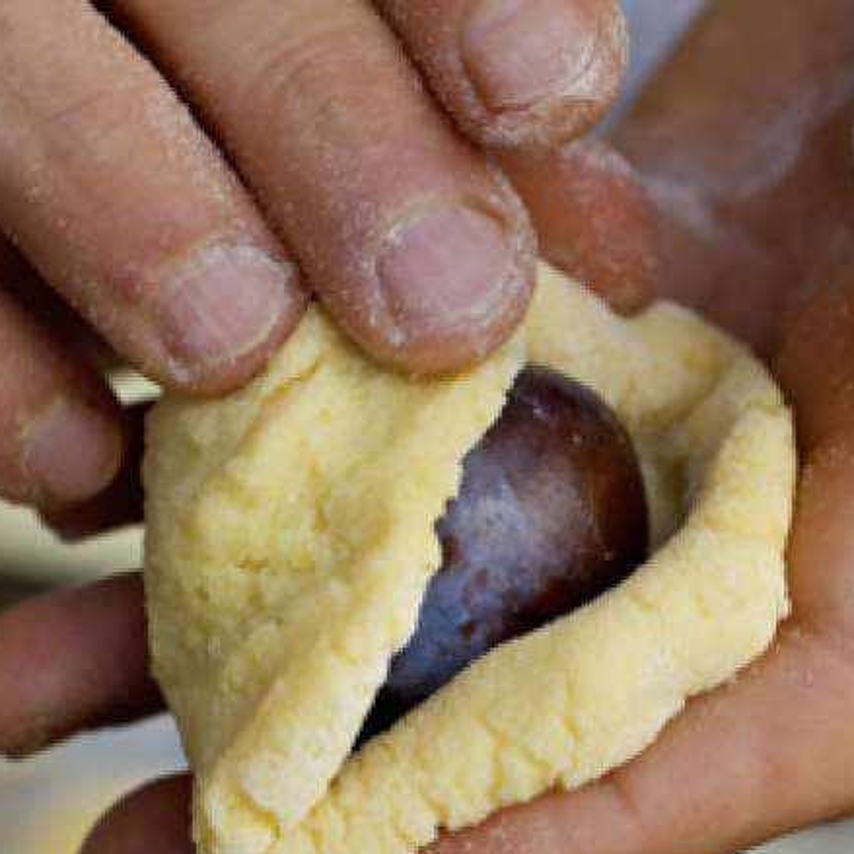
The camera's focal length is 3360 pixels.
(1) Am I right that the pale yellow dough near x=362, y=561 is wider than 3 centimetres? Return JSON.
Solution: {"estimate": true}
